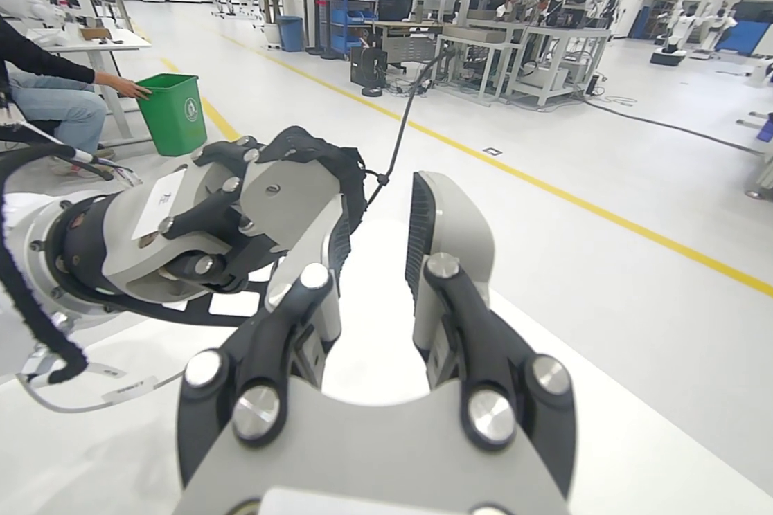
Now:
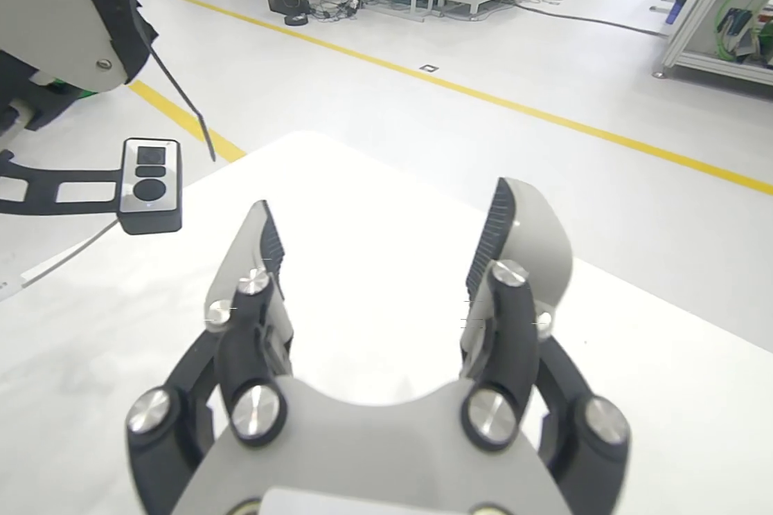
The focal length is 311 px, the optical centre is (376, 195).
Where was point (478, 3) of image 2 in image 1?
[546, 96]
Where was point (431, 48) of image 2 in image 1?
[496, 132]
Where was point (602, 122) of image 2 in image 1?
[686, 237]
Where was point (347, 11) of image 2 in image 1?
[418, 89]
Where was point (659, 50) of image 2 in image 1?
[751, 167]
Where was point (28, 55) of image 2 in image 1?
[279, 238]
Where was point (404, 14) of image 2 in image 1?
[471, 97]
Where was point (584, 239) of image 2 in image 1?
[670, 379]
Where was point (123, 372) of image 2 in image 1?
hidden
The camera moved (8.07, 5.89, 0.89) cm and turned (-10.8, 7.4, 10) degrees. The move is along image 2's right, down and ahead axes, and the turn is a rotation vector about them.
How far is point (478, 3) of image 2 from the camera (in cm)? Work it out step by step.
In image 1: (546, 96)
Lens distortion: small
Without the rotation = (546, 96) rotated by (10.8, -7.4, -10) degrees = (485, 8)
Parallax in x = 485 - 478 = 7 px, too small to triangulate
Estimated depth: about 332.4 cm
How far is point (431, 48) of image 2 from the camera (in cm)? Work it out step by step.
In image 1: (496, 132)
Lens distortion: small
Without the rotation = (496, 132) rotated by (10.8, -7.4, -10) degrees = (440, 54)
Parallax in x = 440 - 431 = 9 px, too small to triangulate
Estimated depth: about 277.3 cm
